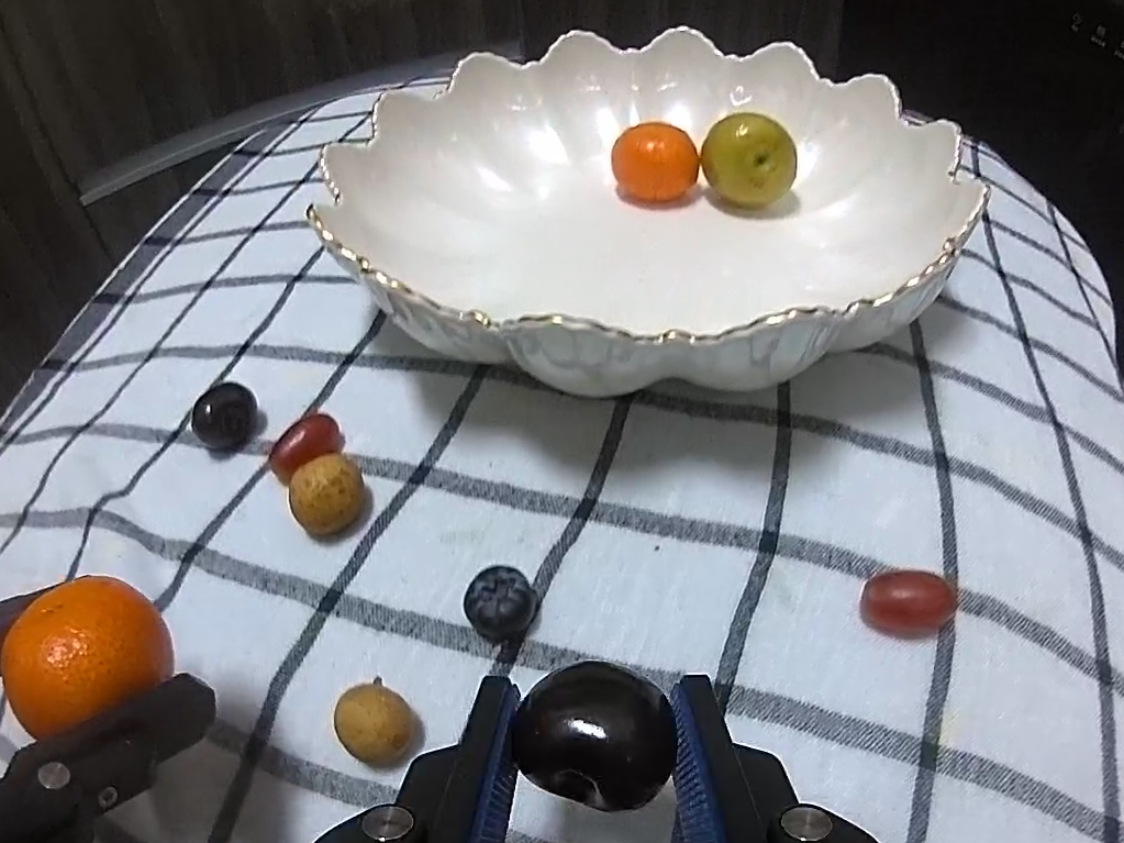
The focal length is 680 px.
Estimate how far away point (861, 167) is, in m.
0.286
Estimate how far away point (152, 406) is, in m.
0.262
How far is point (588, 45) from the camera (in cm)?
32.4
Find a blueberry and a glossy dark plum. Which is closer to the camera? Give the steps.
Blueberry: pixel (499, 600), depth ~ 18.8 cm
Glossy dark plum: pixel (592, 738), depth ~ 10.7 cm
Compare the depths: 10.7 < 18.8
Answer: glossy dark plum
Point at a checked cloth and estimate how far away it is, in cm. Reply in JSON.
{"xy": [804, 527], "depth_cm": 21.0}
